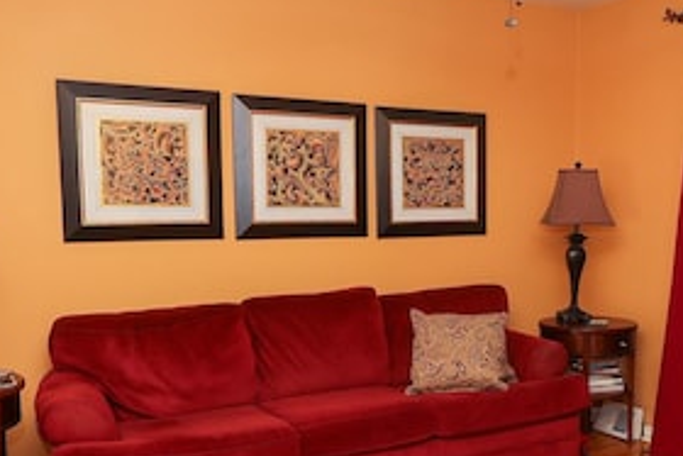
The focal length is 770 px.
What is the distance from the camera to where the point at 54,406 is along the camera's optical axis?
9.67ft

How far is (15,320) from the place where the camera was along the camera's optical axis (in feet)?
11.9

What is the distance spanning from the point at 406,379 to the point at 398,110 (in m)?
1.45

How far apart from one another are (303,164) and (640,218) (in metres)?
1.89

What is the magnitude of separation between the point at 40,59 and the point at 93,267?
2.98 ft

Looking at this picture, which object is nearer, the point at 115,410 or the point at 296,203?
the point at 115,410

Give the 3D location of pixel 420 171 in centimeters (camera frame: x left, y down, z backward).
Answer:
(-46, -31, -430)

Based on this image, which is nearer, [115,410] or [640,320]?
[115,410]

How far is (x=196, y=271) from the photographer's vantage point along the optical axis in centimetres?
389

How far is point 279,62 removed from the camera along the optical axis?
4025 millimetres

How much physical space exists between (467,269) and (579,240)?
0.68 m

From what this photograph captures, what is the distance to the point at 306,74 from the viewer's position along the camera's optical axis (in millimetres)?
4076

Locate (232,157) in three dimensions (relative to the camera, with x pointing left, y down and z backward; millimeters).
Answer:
(496, -330, -3928)

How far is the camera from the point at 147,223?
149 inches

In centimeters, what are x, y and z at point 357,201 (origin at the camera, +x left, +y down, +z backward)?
(-10, -13, -415)

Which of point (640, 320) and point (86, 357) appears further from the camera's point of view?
point (640, 320)

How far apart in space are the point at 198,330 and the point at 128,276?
0.45m

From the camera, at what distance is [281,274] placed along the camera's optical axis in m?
4.04

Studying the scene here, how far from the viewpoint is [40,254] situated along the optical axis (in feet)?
12.0

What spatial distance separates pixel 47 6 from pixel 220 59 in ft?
2.39

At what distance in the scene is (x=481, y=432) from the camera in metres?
3.36
